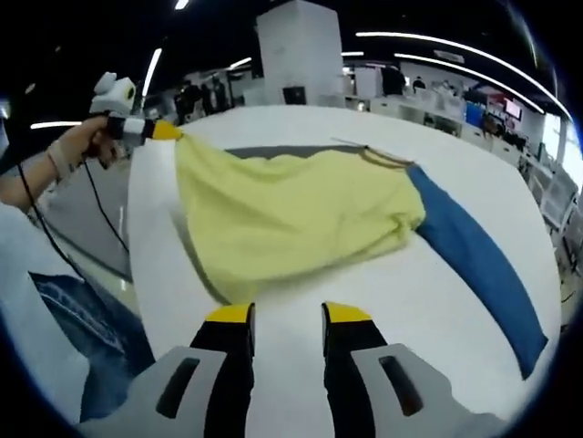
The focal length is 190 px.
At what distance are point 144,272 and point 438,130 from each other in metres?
1.130

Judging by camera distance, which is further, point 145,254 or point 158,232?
point 158,232

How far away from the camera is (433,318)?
0.407 feet

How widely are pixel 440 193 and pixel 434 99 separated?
213.3 cm

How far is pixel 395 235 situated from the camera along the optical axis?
0.204 meters

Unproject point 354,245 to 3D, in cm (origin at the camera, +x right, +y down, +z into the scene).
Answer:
(7.1, 2.7, 19.6)

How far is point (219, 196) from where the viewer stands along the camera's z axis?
0.854 feet

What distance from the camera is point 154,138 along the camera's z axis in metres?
0.216

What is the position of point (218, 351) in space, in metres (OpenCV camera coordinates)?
(-0.028, 0.053, 0.061)

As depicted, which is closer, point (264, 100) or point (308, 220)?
point (308, 220)

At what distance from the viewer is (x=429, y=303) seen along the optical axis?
5.38 inches

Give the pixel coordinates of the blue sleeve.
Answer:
(474, 265)

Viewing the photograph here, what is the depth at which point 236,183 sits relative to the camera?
11.21 inches

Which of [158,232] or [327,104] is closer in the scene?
[158,232]

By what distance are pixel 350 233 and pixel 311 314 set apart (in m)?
0.104

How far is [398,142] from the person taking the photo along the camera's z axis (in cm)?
48.0

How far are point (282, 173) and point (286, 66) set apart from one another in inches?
123.03

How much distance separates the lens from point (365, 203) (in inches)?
9.87
